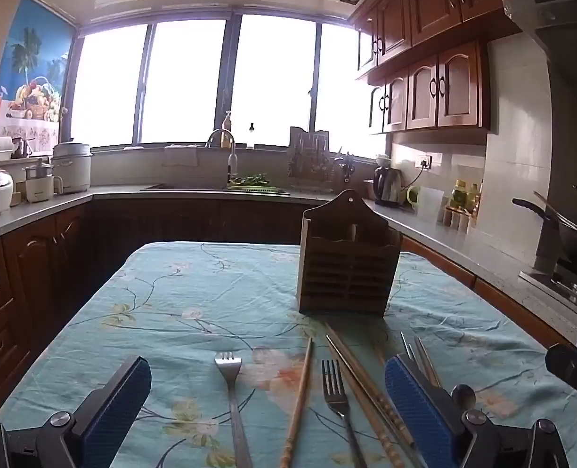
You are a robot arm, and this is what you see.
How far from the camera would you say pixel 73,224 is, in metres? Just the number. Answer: 1.207
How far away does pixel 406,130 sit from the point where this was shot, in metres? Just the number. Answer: 1.617
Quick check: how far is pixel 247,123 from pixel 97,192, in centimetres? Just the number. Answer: 118.4
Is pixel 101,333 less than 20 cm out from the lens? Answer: no
